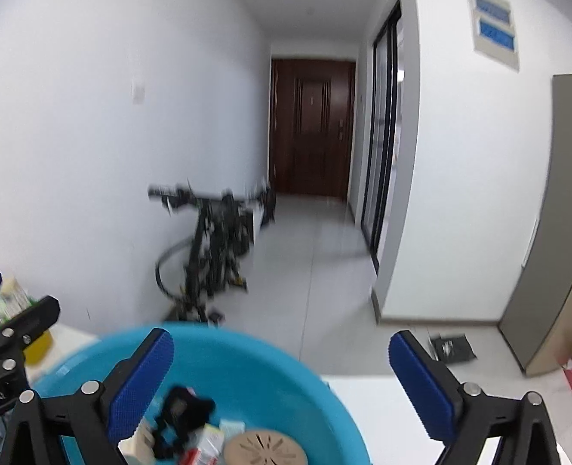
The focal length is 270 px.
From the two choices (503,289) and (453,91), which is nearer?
(453,91)

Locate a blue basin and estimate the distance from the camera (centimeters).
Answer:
(263, 356), 25.4 centimeters

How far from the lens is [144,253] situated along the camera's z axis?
1.154 meters

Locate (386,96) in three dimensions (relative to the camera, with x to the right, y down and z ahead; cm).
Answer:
(87.3, -120.0, 197.8)

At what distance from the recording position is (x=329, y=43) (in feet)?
10.113

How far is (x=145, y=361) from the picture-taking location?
3.14 inches

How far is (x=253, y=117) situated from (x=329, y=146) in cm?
130.4

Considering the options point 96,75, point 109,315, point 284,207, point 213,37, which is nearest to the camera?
point 96,75

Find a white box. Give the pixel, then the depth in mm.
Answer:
[138, 451], 161 mm

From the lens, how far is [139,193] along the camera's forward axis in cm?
109.0

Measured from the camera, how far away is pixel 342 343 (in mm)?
1333

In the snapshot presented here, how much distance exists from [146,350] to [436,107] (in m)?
1.367

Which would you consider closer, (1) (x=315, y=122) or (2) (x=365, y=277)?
(2) (x=365, y=277)

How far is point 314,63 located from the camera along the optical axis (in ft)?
10.640

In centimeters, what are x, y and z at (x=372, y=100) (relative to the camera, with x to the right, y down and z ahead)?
(94.7, -146.7, 254.1)

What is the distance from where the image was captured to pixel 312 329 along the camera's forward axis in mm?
1435

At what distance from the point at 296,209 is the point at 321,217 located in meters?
0.401

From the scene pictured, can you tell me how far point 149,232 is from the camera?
119.4cm

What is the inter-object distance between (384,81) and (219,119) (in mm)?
1525
